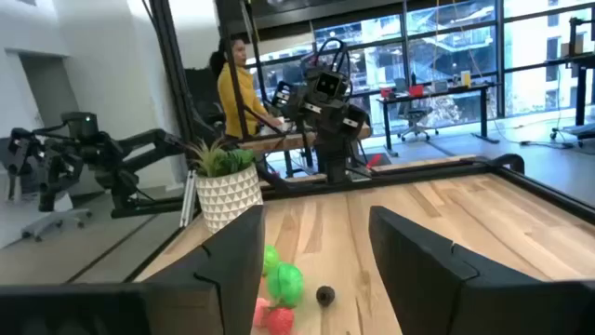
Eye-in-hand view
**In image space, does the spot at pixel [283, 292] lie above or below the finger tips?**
Below.

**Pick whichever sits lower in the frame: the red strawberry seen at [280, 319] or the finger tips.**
The red strawberry seen at [280, 319].

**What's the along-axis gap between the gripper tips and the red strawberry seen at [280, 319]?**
Roughly 154 millimeters.

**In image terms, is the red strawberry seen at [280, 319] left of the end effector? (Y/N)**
Y.

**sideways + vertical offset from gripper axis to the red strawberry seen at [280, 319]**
Left 28 millimeters / down 215 millimeters.

